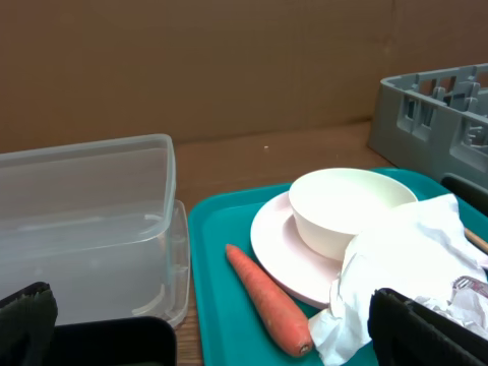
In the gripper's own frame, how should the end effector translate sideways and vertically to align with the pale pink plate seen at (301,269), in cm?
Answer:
Right by 8.2 cm, down by 13.5 cm.
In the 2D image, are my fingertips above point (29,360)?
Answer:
Yes.
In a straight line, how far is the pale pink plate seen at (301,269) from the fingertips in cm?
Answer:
23.2 cm.
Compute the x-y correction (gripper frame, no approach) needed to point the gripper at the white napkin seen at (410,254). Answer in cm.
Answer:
Right by 14.9 cm, down by 8.4 cm.
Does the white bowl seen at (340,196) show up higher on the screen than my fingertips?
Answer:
Yes.
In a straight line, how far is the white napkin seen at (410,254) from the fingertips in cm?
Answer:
21.3 cm.
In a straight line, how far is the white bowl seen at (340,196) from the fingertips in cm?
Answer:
27.2 cm.
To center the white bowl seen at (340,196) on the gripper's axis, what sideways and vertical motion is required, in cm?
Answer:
Right by 12.8 cm, down by 8.6 cm.
